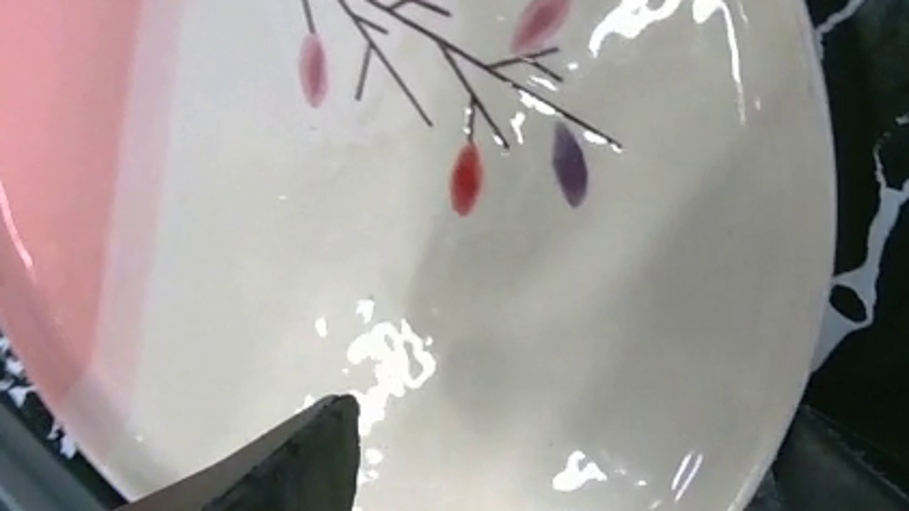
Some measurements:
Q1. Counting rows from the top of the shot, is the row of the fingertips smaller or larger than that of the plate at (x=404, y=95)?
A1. larger

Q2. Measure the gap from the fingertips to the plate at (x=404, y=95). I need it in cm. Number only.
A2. 6.4

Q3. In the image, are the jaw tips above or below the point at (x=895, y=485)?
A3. above

